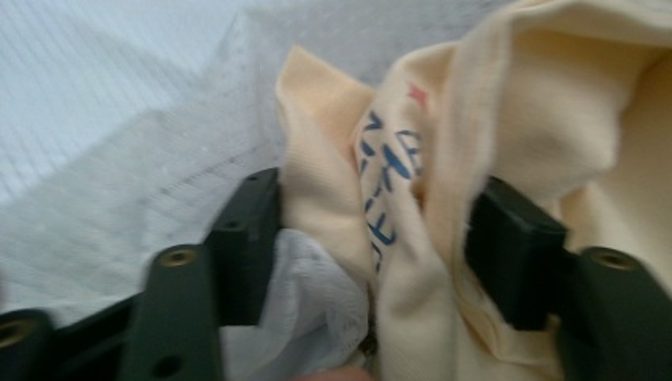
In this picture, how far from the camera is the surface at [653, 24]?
3.3 in
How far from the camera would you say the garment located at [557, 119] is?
3.7 in
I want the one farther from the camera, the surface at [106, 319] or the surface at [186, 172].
the surface at [186, 172]
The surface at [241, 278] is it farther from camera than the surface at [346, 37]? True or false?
false
